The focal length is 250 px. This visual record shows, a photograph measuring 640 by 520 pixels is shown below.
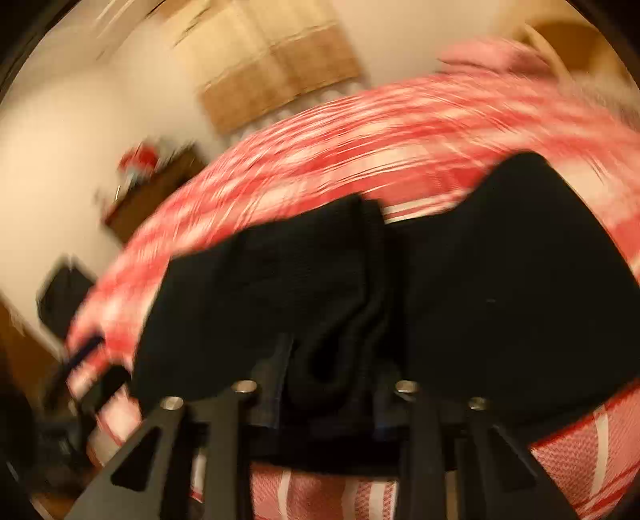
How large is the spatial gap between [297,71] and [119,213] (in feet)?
6.09

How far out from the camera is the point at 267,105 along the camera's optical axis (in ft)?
5.74

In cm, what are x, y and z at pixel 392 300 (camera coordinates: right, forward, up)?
(3.5, 11.9, -1.2)

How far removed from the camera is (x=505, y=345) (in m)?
0.08

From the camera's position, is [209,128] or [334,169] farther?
[209,128]

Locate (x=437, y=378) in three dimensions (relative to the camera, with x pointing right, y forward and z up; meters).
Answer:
(0.049, 0.089, -0.043)

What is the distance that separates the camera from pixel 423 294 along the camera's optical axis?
0.12 metres

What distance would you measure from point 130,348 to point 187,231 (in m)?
0.24

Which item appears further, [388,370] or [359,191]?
[359,191]

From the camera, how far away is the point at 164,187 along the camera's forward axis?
1683 millimetres

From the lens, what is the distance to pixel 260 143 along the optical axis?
0.79 m

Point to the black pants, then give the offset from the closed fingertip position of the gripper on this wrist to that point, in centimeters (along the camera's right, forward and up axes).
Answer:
(500, 288), offset (8.3, -3.5, 3.0)

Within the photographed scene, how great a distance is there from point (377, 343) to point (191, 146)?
2.66m

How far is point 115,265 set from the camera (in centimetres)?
48.3

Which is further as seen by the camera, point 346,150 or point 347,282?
point 346,150

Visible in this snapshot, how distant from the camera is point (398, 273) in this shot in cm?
13.1

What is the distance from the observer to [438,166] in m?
0.21

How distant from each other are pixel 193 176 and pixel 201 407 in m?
2.50
